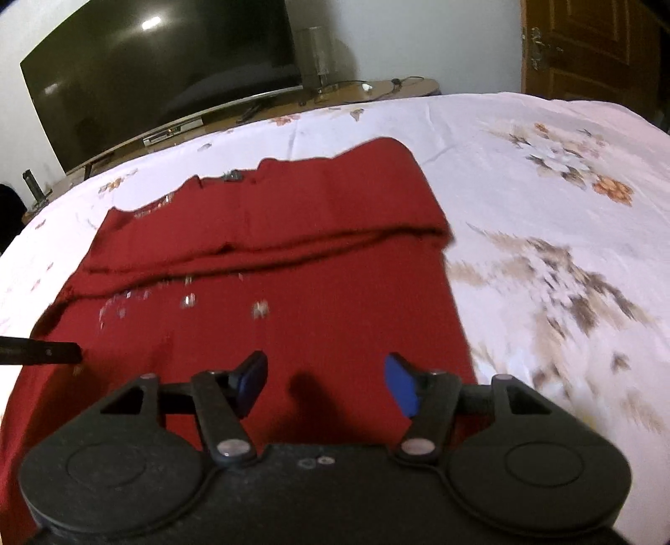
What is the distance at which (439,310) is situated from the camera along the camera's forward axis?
0.642 ft

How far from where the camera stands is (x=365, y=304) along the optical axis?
211mm

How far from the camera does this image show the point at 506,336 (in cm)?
18.0

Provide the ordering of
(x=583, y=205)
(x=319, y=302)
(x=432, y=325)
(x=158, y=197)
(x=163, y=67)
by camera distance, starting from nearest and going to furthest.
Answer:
1. (x=432, y=325)
2. (x=319, y=302)
3. (x=583, y=205)
4. (x=158, y=197)
5. (x=163, y=67)

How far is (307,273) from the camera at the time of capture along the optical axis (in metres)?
0.239

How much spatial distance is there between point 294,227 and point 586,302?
9.86 inches

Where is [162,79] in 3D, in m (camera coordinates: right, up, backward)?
(-0.596, 0.747, -0.831)

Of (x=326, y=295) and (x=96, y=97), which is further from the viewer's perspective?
(x=96, y=97)

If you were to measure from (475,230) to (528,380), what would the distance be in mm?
148

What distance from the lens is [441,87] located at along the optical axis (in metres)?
1.078

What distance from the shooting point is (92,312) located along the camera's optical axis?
0.255m

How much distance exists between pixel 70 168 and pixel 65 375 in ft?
4.700

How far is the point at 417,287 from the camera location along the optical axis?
212 mm

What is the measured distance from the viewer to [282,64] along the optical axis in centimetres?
84.1

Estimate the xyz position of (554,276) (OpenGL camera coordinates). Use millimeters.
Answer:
(183, 7, -202)

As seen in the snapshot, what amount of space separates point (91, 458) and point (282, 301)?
18.4 centimetres

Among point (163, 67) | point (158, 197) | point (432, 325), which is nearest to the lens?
point (432, 325)

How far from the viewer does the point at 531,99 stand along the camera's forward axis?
20.15 inches

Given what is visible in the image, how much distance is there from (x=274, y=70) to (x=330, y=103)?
0.233 meters

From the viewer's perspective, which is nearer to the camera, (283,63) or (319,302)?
(319,302)

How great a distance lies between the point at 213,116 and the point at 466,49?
107.4 cm

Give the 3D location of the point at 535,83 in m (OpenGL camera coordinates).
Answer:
(0.877, 0.847, -0.880)

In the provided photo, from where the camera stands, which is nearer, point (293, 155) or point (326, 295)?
point (326, 295)
